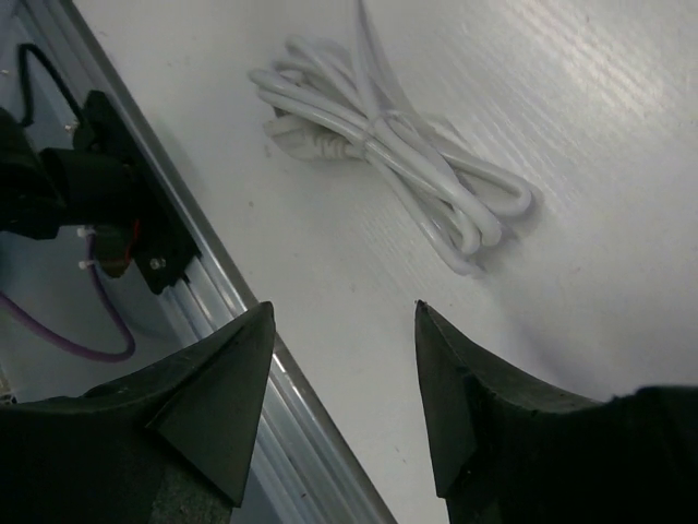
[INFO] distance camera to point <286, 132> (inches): 9.7
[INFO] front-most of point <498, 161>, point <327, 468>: point <498, 161>
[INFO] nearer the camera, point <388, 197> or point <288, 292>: point <388, 197>
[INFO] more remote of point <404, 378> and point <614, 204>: point <404, 378>
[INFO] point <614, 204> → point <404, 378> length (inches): 5.8
